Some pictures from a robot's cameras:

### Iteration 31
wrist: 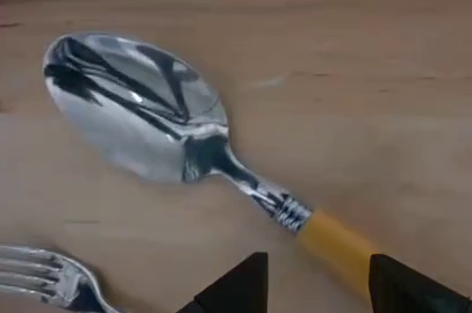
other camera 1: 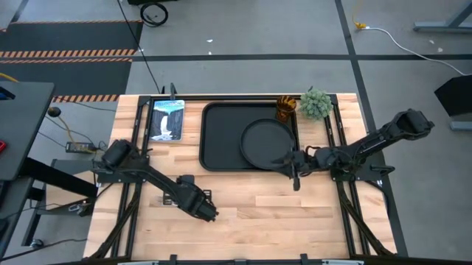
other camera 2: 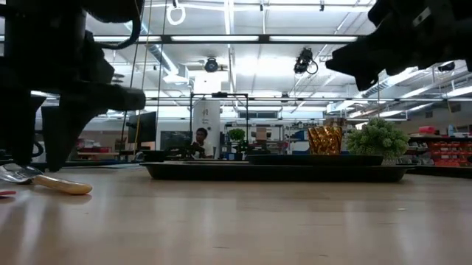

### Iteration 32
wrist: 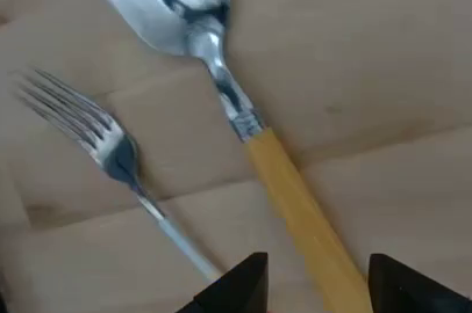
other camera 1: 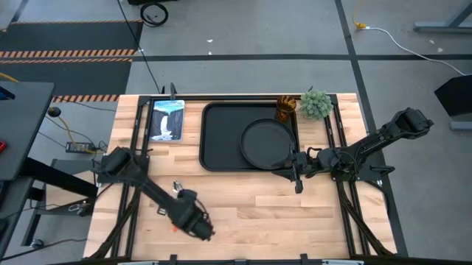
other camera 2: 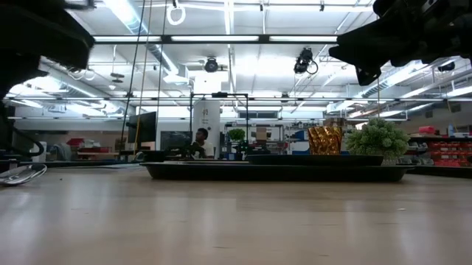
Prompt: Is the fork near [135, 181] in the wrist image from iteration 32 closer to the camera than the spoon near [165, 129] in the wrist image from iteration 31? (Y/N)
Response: N

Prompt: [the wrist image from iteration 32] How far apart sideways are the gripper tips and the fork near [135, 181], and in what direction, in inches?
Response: left 3.0

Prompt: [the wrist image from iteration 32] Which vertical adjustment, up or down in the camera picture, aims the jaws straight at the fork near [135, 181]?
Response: up

